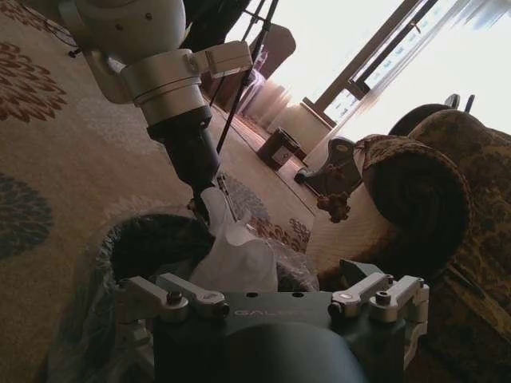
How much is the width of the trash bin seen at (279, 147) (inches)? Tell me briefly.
The estimated width of the trash bin seen at (279, 147) is 10.7in.
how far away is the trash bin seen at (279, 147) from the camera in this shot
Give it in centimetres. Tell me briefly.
Seen from the camera, the trash bin seen at (279, 147) lies at a depth of 230.6cm.
